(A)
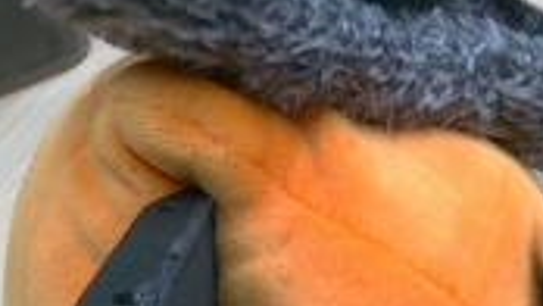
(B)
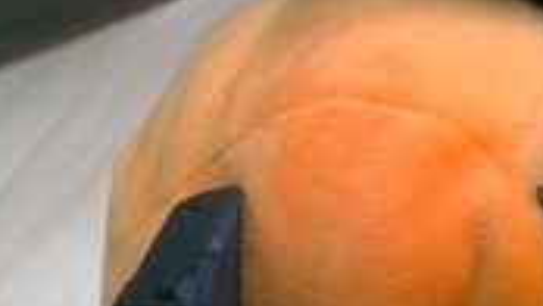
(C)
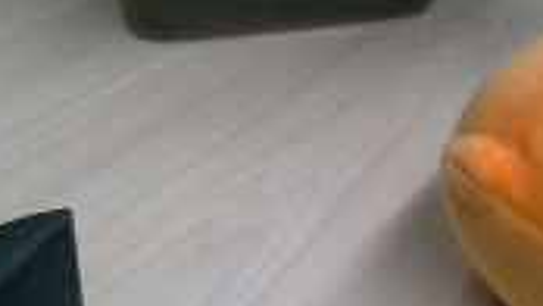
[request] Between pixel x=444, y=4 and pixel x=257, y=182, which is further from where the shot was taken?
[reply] Pixel x=444, y=4.
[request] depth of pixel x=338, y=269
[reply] Roughly 26 cm.
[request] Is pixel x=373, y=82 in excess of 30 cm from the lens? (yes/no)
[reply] Yes.
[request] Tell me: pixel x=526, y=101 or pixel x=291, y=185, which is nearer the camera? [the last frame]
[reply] Pixel x=526, y=101.
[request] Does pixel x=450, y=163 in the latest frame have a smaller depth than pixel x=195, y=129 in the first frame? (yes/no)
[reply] No.
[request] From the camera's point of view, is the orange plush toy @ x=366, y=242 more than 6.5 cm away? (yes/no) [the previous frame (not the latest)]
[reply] Yes.
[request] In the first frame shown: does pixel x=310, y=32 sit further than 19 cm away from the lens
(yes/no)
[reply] No.
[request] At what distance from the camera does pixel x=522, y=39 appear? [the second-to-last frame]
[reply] Roughly 12 cm.
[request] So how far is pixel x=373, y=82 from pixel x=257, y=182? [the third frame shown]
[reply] Roughly 10 cm.
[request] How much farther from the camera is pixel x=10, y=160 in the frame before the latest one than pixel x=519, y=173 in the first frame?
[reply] 15 cm.
